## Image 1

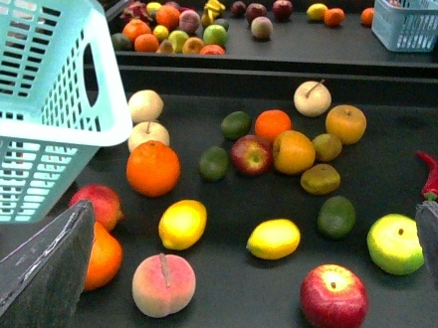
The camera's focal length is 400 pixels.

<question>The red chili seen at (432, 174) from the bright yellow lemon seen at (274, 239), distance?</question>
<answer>40.2 cm.</answer>
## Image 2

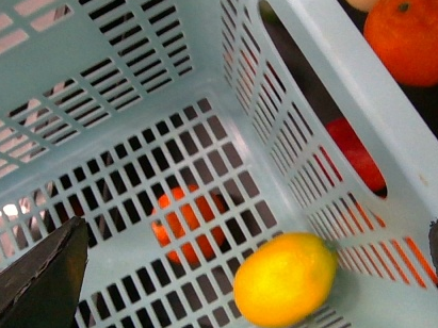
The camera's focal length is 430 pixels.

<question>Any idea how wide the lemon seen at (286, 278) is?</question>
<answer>7.7 cm.</answer>
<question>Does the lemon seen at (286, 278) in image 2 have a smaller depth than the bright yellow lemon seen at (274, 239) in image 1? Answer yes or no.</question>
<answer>Yes.</answer>
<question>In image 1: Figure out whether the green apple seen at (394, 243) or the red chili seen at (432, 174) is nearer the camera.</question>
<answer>The green apple.</answer>
